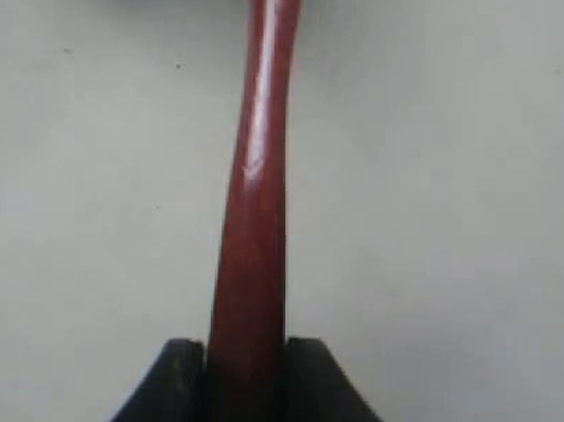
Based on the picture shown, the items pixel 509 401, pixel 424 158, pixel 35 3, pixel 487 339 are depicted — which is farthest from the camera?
pixel 509 401

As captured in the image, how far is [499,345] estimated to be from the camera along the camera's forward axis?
394mm

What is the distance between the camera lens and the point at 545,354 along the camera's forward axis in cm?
42.1

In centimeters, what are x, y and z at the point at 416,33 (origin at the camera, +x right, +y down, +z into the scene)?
(5.5, -7.2, 28.2)

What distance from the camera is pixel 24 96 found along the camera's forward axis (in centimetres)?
21.6

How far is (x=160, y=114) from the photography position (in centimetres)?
24.1

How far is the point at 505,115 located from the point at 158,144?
169 mm

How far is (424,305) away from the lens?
1.146 ft

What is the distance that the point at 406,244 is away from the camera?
32.6 cm

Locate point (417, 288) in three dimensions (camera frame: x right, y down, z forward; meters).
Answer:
(0.067, 0.038, 0.342)

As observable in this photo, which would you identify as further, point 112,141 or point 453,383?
point 453,383

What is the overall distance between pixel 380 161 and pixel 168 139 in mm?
99

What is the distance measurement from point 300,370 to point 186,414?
0.80 inches

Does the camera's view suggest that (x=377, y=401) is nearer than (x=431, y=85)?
No

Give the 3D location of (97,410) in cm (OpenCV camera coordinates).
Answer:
(-7.5, 8.1, 27.7)

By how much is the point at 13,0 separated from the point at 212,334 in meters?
0.146

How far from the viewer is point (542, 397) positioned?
438 mm

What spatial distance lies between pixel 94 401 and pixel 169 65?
0.139 metres

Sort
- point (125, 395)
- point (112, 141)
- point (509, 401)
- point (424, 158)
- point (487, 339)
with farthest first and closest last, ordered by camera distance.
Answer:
point (509, 401)
point (487, 339)
point (424, 158)
point (125, 395)
point (112, 141)

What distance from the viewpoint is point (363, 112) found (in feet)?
0.932

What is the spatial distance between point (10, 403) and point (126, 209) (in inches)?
3.42

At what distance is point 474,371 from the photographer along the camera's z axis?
392 mm

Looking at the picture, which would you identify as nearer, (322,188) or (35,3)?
(35,3)
